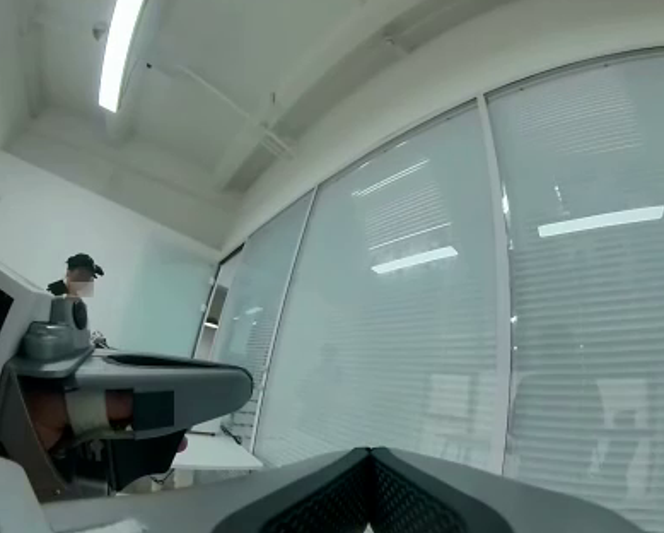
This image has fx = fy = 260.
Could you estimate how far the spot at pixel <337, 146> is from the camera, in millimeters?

About 1781 mm.

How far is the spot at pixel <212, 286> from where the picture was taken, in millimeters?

About 3083 mm.

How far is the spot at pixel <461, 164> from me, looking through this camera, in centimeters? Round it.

About 84 cm.

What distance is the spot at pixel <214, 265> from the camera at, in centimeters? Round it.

About 316 cm.

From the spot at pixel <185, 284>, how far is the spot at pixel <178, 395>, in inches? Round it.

About 128 in.

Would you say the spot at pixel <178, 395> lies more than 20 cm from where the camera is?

Nope.

